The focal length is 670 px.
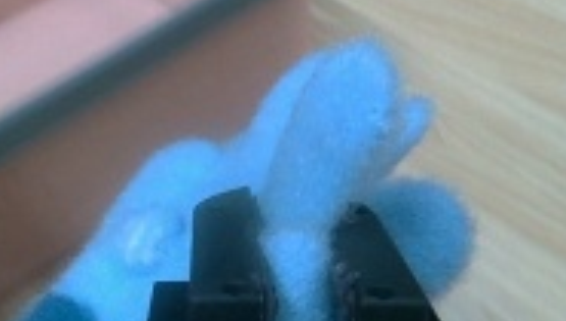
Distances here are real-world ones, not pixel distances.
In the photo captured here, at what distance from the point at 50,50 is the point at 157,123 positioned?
0.141 m

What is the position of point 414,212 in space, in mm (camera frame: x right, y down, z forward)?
(19, 8, 102)

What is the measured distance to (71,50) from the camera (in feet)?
1.206

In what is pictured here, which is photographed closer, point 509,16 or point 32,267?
point 32,267

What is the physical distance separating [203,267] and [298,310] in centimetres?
1.3

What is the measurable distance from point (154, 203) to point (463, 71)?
26.3cm

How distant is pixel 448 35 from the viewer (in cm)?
36.0

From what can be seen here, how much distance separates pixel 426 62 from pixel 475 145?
0.059 meters

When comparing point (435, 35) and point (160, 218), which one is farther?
point (435, 35)

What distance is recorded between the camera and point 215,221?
0.297ft

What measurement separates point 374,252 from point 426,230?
0.71 inches

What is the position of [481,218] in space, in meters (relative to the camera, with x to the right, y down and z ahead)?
(0.081, 0.024, 0.281)

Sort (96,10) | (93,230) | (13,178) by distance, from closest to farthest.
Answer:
(13,178)
(93,230)
(96,10)

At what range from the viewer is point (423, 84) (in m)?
0.337

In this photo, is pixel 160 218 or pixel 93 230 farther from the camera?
pixel 93 230

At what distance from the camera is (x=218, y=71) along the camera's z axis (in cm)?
27.2

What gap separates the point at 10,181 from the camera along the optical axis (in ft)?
0.738

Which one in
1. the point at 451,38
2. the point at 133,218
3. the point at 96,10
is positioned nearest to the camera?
the point at 133,218

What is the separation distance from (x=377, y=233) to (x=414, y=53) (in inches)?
10.71

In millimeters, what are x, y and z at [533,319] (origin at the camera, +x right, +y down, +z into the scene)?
(91, 59, 249)

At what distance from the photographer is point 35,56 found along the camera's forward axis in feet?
1.205

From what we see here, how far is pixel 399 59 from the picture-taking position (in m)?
0.349

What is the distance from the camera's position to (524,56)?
1.132 ft
